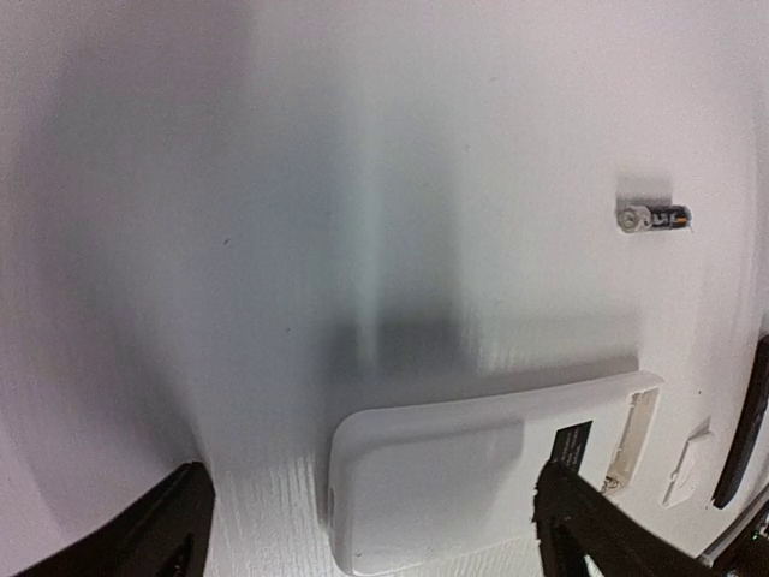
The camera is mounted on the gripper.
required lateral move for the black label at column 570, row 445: Right.
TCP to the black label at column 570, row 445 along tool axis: 0.7 inches.
